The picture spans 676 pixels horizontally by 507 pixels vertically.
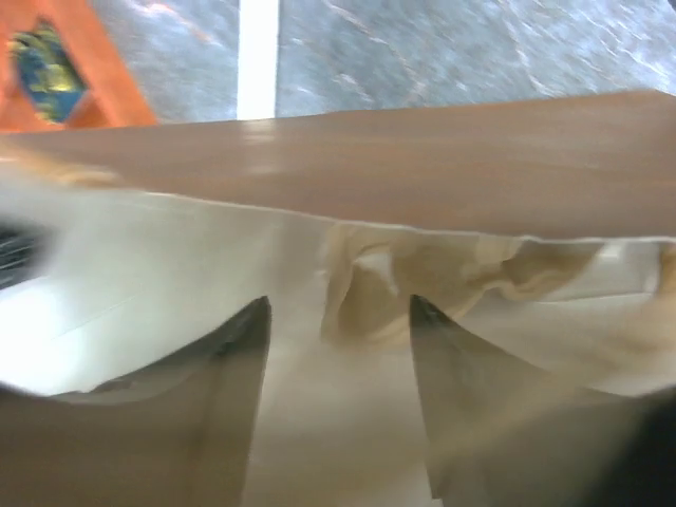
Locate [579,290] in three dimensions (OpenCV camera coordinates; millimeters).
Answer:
(98, 15, 171)

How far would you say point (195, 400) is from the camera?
71 mm

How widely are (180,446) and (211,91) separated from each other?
40.5 centimetres

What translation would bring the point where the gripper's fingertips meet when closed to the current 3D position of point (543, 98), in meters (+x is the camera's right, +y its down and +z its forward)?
(0.134, -0.123, 0.124)

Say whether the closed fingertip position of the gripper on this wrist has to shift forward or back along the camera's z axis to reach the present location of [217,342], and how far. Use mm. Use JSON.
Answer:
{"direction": "back", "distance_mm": 50}

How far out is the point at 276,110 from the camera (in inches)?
14.87

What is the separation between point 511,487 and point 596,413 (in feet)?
0.09

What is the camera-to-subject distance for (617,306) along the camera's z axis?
0.17 m

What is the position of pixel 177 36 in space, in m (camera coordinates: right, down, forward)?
(-0.161, -0.212, 0.397)

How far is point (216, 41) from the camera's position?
379mm

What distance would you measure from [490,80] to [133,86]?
377 millimetres

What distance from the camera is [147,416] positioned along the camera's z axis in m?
0.05

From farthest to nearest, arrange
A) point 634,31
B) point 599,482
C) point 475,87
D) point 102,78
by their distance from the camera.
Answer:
point 102,78, point 475,87, point 634,31, point 599,482

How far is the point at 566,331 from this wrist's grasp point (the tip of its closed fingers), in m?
0.10

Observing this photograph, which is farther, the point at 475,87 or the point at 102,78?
the point at 102,78

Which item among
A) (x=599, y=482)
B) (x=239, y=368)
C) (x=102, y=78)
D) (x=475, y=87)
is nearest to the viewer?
(x=599, y=482)

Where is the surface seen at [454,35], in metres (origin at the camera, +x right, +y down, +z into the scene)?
(0.076, -0.152, 0.284)

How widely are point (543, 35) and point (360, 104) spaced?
13.8 cm

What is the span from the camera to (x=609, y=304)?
17.3 centimetres

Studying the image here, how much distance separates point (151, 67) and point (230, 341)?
0.43 meters

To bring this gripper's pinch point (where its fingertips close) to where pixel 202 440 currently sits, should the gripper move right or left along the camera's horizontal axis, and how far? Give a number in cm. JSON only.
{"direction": "left", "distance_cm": 2.4}

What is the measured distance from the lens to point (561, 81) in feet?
0.87

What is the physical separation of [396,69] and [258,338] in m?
0.26

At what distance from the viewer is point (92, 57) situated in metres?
0.42

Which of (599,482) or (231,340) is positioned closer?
(599,482)

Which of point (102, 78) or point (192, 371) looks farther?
point (102, 78)

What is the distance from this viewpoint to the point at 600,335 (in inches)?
6.85
